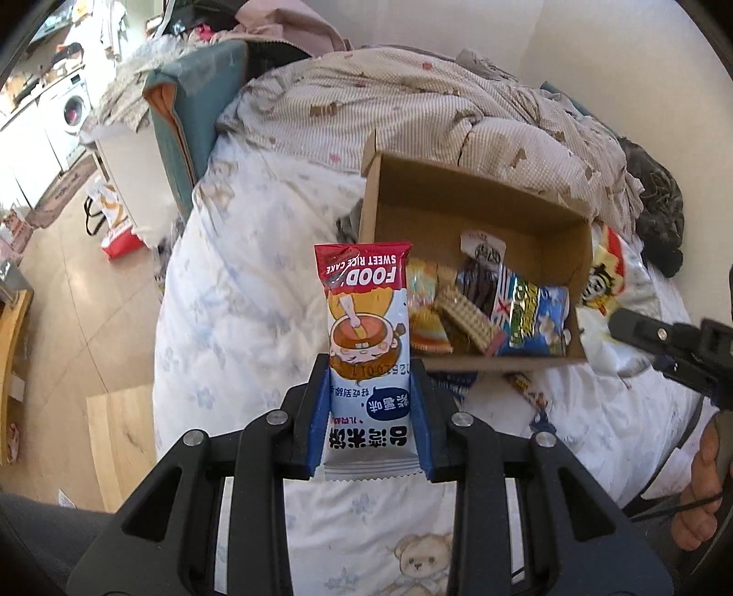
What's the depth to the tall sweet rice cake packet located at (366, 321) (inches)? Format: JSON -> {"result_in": 4.3}
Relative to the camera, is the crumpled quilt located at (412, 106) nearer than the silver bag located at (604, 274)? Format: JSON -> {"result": false}
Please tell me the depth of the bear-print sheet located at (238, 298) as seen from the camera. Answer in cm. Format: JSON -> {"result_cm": 30.5}
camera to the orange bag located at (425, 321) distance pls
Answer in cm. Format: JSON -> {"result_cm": 25.2}
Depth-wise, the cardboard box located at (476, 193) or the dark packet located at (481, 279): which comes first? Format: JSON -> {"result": "cardboard box"}
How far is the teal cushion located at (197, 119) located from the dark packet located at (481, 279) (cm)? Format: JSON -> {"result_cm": 51.4}
